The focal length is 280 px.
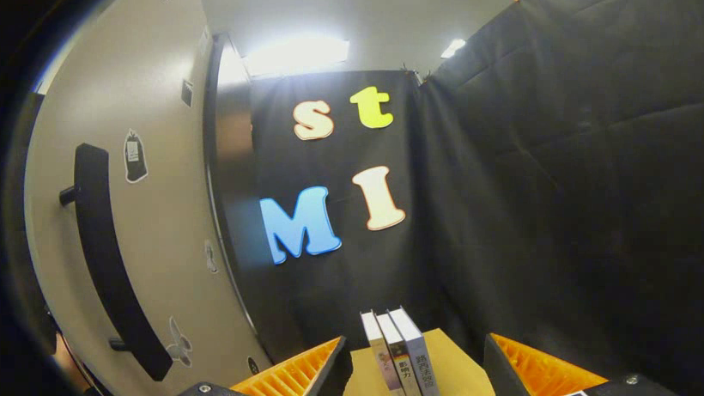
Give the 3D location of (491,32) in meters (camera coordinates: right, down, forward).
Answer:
(0.483, -0.756, 0.784)

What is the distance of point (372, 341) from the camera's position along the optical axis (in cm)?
44.0

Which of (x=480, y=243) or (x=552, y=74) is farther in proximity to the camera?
(x=480, y=243)

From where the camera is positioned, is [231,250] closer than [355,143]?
Yes

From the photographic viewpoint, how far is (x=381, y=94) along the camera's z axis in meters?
1.32

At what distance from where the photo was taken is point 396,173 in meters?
1.15

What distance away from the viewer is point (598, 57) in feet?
1.26

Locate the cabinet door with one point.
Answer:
[147,245]

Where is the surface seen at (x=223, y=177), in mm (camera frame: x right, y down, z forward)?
(-220, -42, 429)

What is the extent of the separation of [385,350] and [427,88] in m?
1.26

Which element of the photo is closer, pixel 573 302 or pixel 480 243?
pixel 573 302

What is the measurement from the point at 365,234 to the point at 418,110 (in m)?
0.73

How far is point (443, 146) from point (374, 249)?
551 mm

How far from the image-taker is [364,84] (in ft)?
4.41

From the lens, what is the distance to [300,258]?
1.03m

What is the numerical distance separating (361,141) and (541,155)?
77.9cm

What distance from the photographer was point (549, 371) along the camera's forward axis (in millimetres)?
69

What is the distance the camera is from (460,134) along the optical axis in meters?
0.99
